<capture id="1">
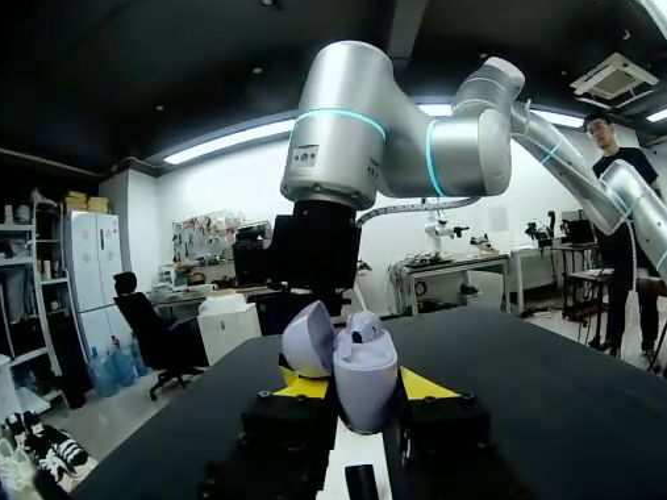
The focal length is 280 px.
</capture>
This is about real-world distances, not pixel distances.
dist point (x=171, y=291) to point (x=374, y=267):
2.4 meters
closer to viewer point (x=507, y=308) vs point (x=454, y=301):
point (x=507, y=308)
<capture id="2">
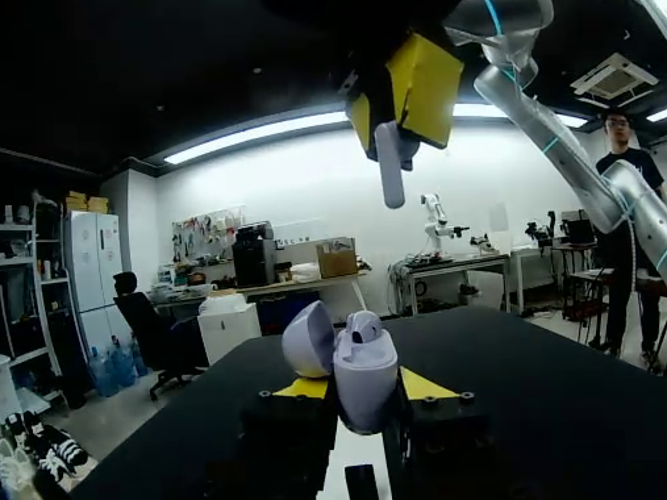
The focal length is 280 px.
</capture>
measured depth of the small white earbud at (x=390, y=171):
0.1 meters
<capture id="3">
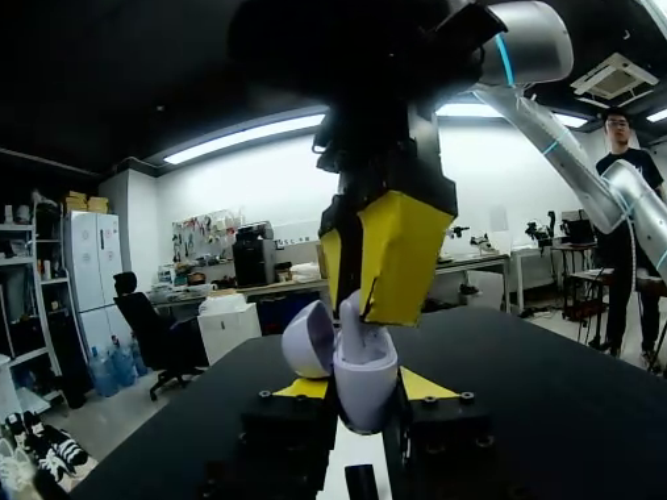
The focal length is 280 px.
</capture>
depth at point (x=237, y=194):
3.3 meters
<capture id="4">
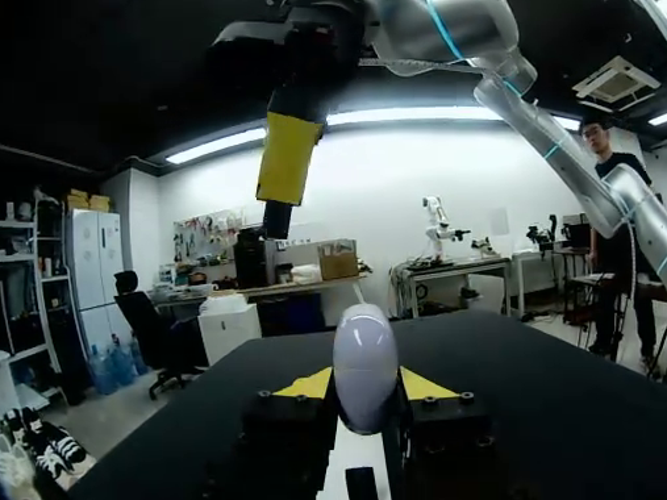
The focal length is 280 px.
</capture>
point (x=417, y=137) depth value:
3.1 meters
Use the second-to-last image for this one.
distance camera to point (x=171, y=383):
2.1 meters
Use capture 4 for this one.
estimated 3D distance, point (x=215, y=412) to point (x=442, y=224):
2.7 meters
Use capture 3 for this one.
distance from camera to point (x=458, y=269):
2.1 meters
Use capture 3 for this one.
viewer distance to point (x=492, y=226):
2.7 meters
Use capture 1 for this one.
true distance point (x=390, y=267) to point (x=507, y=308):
1.3 meters
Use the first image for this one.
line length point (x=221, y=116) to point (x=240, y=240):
1.5 meters
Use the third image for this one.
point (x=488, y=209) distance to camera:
2.7 meters
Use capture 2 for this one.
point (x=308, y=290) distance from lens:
3.0 meters
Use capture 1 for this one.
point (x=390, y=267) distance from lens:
3.0 meters
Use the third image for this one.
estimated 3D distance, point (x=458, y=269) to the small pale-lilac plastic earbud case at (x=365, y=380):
2.3 meters
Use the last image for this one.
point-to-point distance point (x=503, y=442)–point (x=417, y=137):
3.4 meters
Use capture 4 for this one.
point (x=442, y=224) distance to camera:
2.6 meters
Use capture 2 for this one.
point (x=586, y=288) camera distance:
2.2 meters
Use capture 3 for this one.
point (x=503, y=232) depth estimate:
2.4 meters
